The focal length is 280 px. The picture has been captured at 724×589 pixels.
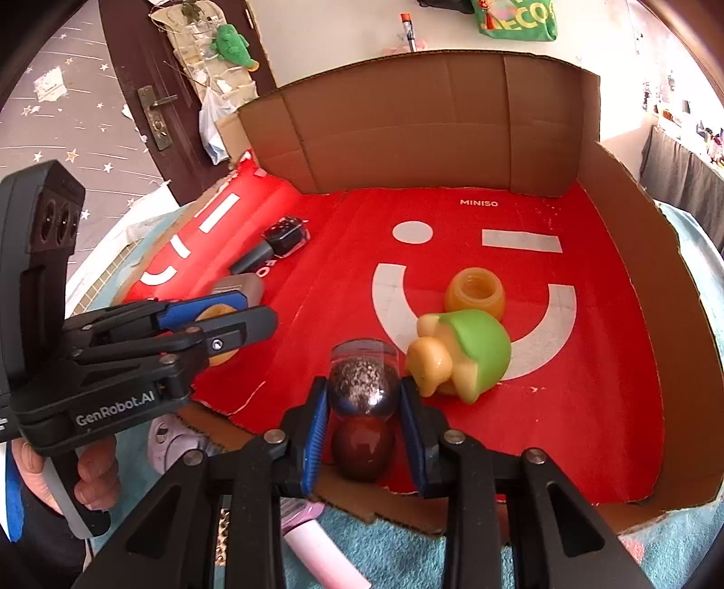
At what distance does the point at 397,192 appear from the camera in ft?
0.85

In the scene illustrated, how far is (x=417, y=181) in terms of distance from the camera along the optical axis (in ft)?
0.82

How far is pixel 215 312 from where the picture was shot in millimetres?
149

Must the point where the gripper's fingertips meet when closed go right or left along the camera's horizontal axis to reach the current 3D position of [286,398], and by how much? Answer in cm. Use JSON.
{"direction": "left", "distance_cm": 4.3}

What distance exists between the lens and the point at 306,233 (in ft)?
0.77

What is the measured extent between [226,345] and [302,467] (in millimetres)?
71

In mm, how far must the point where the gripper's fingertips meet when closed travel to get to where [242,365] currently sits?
87

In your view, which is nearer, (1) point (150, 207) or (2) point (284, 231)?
(2) point (284, 231)

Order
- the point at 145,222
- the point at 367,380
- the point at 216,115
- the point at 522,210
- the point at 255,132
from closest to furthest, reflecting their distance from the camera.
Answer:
1. the point at 367,380
2. the point at 522,210
3. the point at 255,132
4. the point at 145,222
5. the point at 216,115

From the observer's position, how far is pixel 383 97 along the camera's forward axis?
0.19 meters

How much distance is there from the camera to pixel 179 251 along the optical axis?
0.720 feet

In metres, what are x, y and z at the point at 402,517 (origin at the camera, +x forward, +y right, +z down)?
(0.067, 0.012, 0.061)

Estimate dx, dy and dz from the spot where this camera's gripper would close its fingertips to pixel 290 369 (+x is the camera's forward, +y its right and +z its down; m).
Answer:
(0.027, -0.043, -0.004)

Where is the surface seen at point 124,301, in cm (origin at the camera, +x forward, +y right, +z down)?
(16.7, -19.8, -1.2)

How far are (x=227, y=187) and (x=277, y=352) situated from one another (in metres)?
0.21

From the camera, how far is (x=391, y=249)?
8.03 inches

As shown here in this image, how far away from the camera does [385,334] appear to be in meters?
0.16

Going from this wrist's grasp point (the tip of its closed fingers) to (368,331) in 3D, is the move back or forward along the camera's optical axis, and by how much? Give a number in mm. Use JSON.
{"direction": "forward", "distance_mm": 33}

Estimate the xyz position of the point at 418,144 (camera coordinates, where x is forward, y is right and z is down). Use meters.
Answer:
(0.220, 0.052, -0.159)

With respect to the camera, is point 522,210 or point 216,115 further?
point 216,115

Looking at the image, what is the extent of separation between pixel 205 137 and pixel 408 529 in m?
1.11

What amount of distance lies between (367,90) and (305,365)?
0.23 meters

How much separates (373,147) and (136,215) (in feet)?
2.36

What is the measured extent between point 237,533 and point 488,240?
22.0cm

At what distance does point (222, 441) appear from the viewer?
97 millimetres

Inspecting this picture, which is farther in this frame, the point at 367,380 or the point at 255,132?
the point at 255,132

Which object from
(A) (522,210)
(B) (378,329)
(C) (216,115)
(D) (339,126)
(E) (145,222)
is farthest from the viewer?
(C) (216,115)
